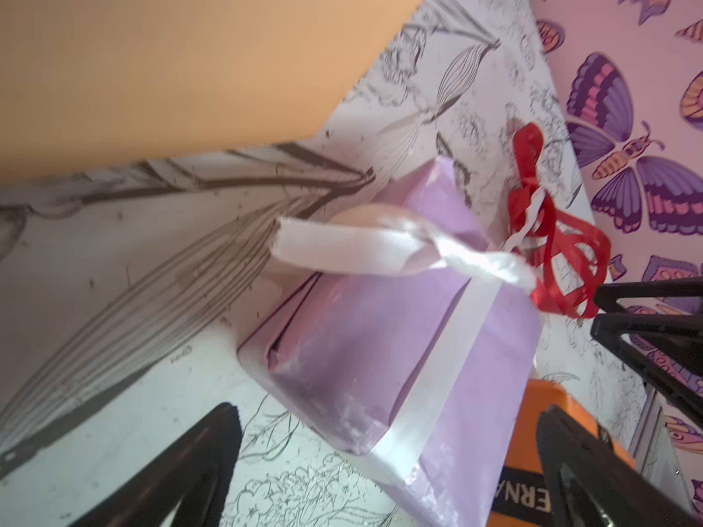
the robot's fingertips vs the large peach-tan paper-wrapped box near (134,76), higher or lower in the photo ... lower
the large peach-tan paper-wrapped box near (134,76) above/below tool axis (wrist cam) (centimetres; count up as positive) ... +9.0
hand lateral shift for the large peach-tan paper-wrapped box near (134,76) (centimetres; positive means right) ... -8.2
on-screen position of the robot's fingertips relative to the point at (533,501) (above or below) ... above
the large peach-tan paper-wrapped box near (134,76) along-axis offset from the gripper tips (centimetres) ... 4.8
